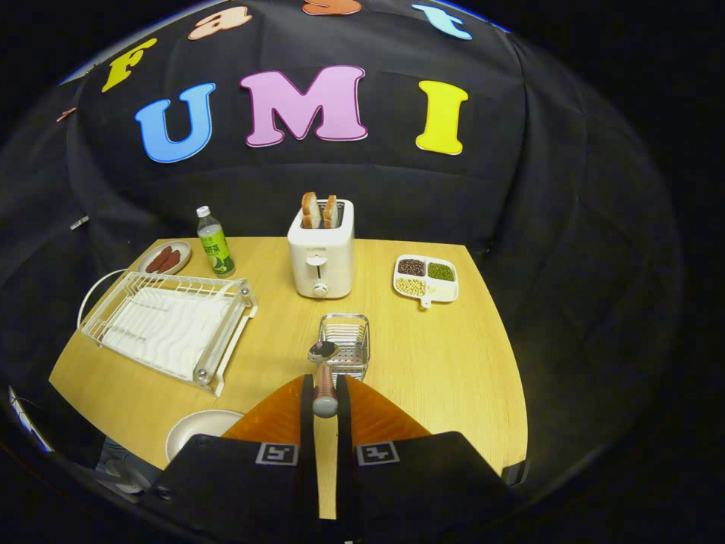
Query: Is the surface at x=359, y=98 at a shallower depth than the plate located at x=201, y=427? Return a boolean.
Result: False
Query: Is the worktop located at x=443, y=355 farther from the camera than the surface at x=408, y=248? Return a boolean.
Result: False
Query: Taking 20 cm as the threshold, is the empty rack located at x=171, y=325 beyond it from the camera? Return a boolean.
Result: True
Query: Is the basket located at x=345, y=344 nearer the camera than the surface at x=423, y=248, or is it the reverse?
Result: The basket located at x=345, y=344.
